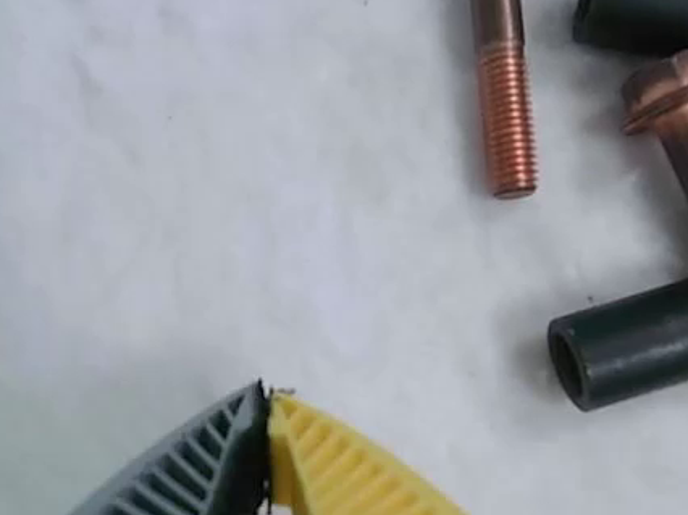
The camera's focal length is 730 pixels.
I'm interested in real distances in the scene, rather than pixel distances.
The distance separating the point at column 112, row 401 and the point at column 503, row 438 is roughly 7.7 centimeters.
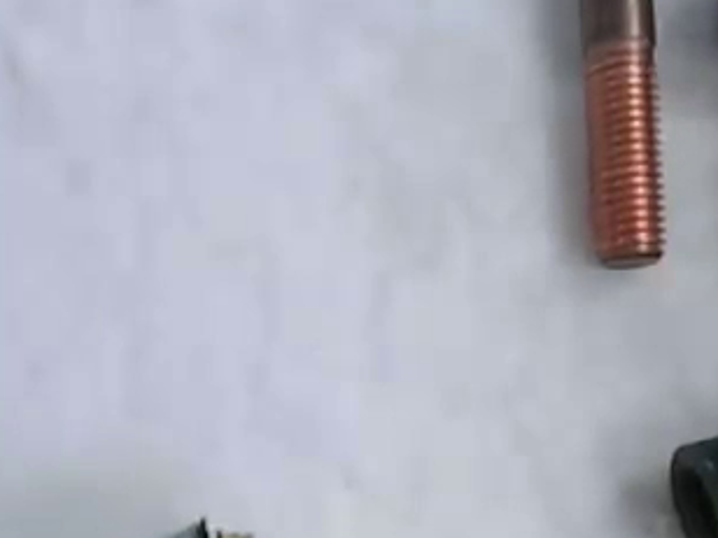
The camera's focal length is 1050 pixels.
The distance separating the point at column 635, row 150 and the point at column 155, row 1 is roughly 7.3 centimeters.
